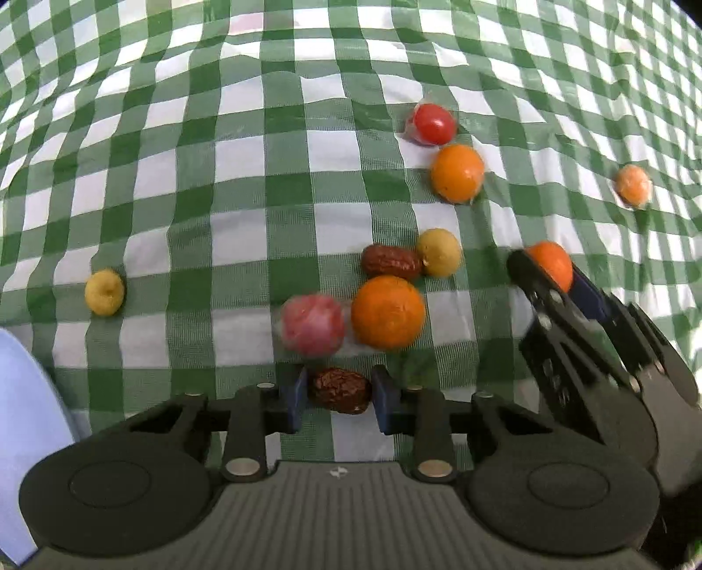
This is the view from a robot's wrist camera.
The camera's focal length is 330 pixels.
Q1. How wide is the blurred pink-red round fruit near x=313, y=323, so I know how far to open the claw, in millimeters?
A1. 32 mm

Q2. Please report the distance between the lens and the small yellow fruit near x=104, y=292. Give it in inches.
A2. 6.0 in

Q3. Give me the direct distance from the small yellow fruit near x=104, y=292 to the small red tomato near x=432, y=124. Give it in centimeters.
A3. 22.5 cm

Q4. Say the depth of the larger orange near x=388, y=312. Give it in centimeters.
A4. 15.0 cm

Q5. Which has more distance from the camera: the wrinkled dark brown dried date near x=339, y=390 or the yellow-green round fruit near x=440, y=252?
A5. The yellow-green round fruit

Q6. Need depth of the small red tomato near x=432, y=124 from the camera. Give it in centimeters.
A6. 18.4 cm

